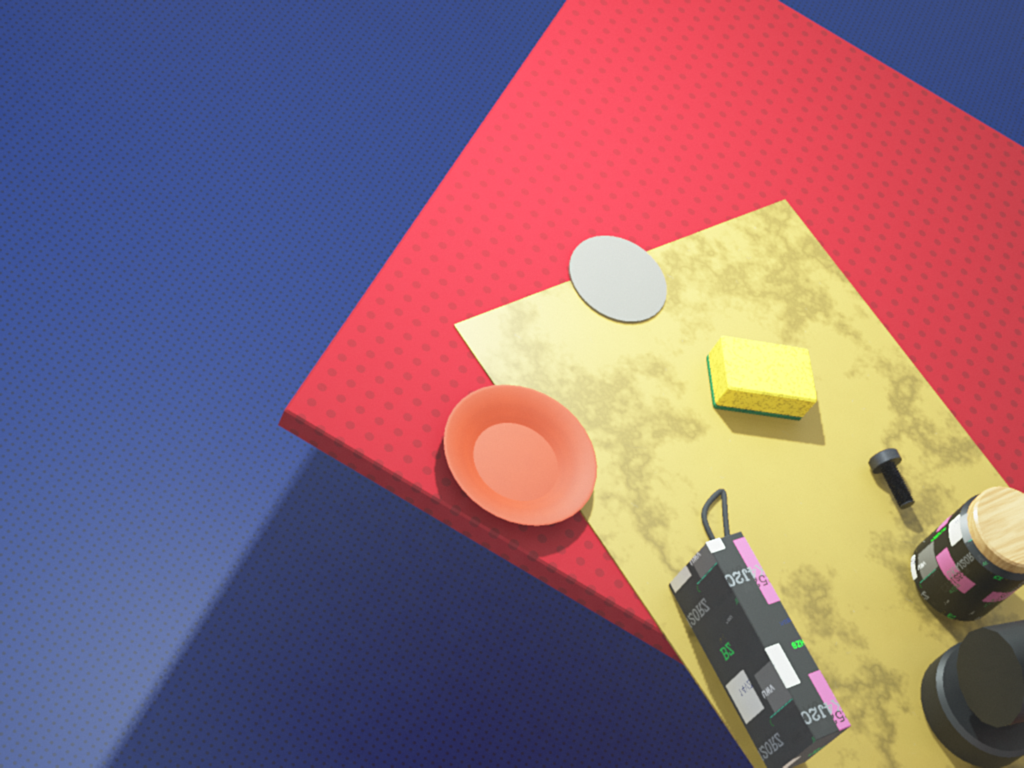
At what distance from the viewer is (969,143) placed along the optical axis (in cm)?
198.8

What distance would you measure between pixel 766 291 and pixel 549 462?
1.129ft

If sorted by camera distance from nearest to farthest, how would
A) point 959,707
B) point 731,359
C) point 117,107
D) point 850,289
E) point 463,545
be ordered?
point 959,707
point 731,359
point 850,289
point 463,545
point 117,107

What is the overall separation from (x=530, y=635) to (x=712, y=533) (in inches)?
25.35

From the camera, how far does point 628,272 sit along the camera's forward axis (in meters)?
1.70

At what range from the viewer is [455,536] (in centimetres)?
220.1

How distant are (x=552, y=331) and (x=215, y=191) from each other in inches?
34.82

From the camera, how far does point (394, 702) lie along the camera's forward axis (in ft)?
6.72

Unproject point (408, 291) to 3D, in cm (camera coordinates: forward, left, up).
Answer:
(160.4, 9.5, 8.5)

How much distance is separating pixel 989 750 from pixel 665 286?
526 millimetres

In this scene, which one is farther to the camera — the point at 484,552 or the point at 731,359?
the point at 484,552

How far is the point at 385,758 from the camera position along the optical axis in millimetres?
2008

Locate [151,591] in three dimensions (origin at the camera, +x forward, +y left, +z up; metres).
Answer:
(2.024, 0.417, -0.240)

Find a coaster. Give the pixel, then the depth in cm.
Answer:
(617, 279), 168.9 cm

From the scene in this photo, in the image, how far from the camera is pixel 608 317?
1.66 metres

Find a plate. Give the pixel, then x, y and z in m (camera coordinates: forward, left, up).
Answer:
[520, 454], at (1.539, -0.007, -0.062)

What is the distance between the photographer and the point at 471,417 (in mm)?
1533

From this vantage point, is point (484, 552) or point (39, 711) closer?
point (39, 711)

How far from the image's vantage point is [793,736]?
1413mm
